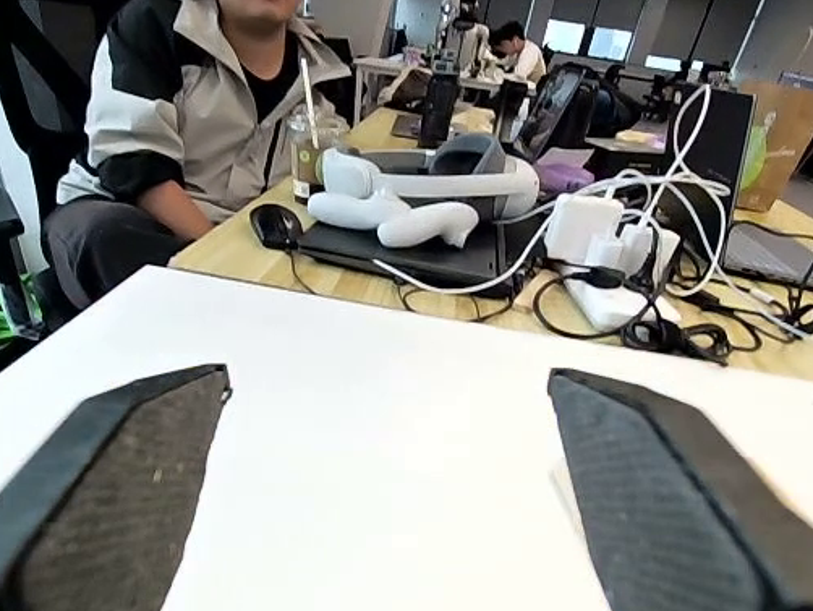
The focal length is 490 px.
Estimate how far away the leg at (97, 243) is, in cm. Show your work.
Physical size ≈ 16.8 cm
Edge pixels: (56, 266), (150, 215)
Apparent size = √((150 − 56)² + (266 − 215)²) = 107 px
Depth = focal length × physical size / apparent size = 490 × 16.8 / 107 = 76.9 cm
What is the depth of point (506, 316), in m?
0.560
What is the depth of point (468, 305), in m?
0.573
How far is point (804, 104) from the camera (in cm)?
105.9
